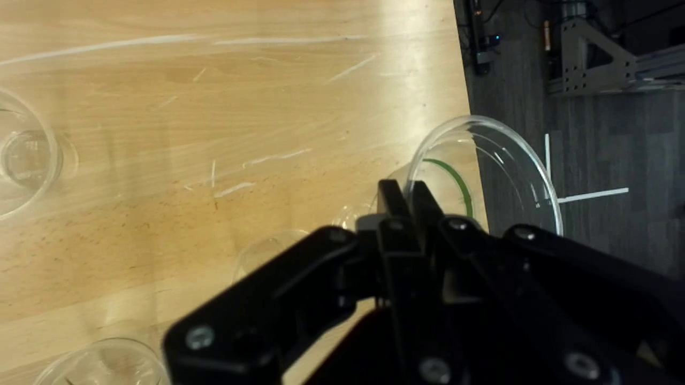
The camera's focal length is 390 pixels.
* **the surface at column 1, row 125 distance from the surface at column 226, row 344:** 15.5 inches
* **relative depth the surface at column 408, row 149 wrt the surface at column 1, row 125:** 5.5 inches
* **farther target (the surface at column 662, row 55, the surface at column 524, row 37):** The surface at column 524, row 37
* **the surface at column 110, row 54 depth:** 14.6 inches
* **the surface at column 254, row 170 camera depth:** 16.6 inches
* **the surface at column 226, row 344 distance from viewpoint:** 3.2 inches
* **Euclidean distance the surface at column 662, row 55 to the surface at column 408, row 149:** 55.9 inches
